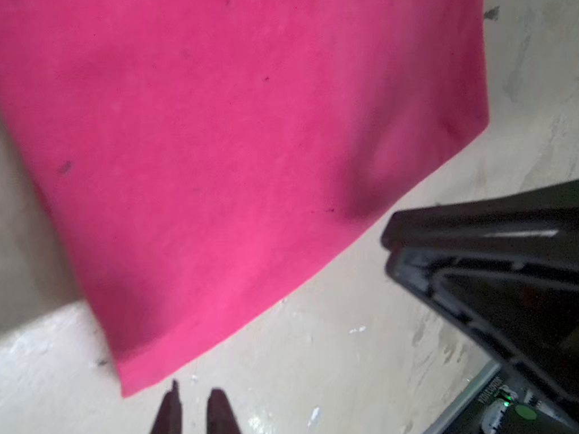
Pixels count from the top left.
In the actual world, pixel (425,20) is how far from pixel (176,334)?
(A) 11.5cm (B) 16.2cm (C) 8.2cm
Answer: (B)
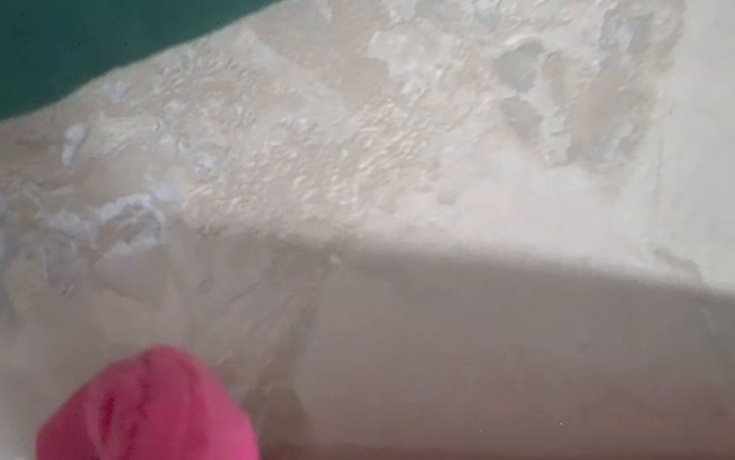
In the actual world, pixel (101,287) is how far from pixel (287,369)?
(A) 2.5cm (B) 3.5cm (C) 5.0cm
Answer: (C)
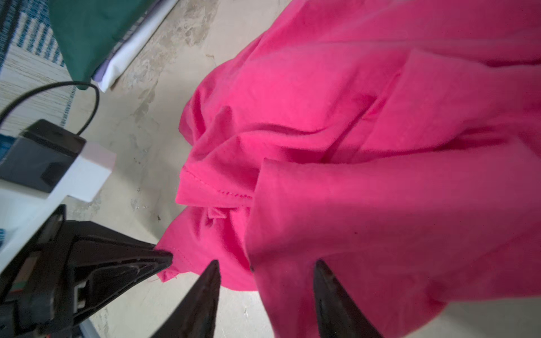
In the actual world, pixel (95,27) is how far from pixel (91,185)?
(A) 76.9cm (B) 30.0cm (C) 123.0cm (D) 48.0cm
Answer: (B)
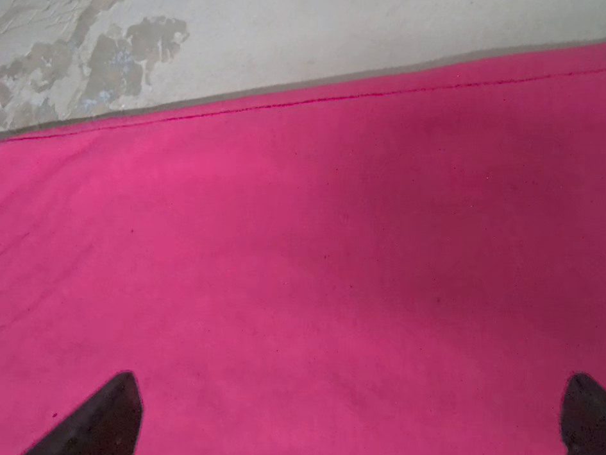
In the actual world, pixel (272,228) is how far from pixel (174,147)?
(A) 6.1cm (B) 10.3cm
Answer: (A)
